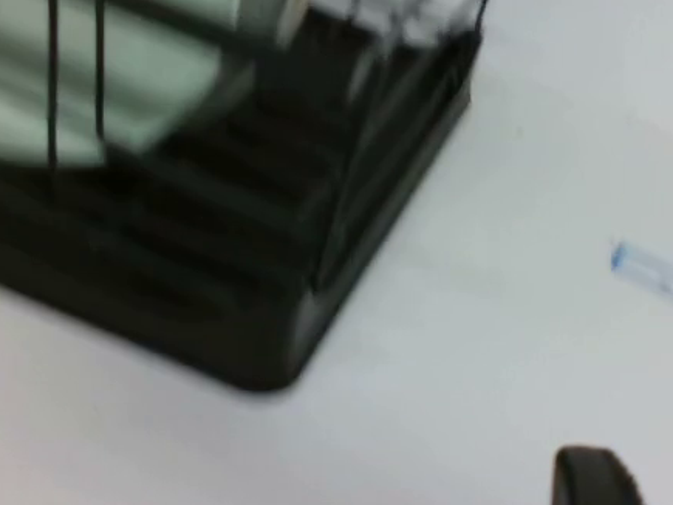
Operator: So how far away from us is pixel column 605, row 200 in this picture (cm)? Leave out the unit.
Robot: 48
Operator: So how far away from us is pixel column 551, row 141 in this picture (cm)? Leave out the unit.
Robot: 51
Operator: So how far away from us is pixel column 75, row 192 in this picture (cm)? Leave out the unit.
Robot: 34
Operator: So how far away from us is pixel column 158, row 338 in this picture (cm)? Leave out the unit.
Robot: 31
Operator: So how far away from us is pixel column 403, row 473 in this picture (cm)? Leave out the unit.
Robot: 31
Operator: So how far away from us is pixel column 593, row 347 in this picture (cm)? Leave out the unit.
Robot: 38
